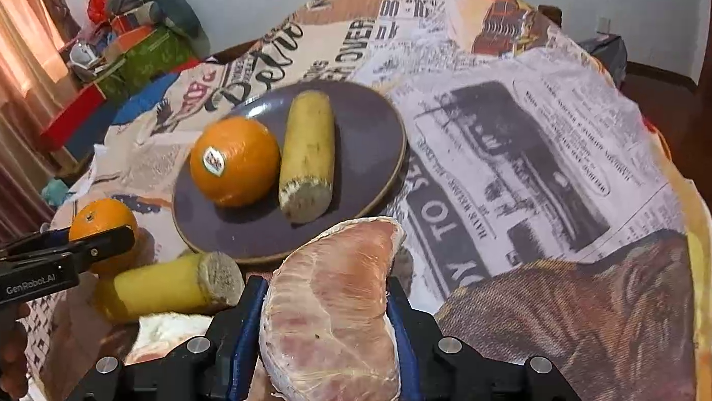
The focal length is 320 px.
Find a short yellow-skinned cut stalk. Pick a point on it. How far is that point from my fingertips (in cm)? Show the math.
Where the fingertips would meet: pixel (323, 297), depth ≈ 12.9 cm
Short yellow-skinned cut stalk: pixel (307, 156), depth ≈ 19.8 cm
Forward = object depth − fingertip depth = 19.8 − 12.9 = 6.9 cm
Right of the fingertips ≈ -1.0 cm
Down from the fingertips ≈ -7.1 cm
Straight-line distance = √(forward² + right² + down²) = √(6.9² + (-1.0)² + (-7.1)²) = 10.0 cm
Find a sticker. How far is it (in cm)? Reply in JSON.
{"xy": [214, 161], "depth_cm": 19.7}
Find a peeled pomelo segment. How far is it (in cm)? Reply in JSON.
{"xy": [333, 330], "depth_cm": 9.4}
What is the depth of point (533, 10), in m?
0.381
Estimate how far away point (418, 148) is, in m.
0.217
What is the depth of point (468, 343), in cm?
12.5
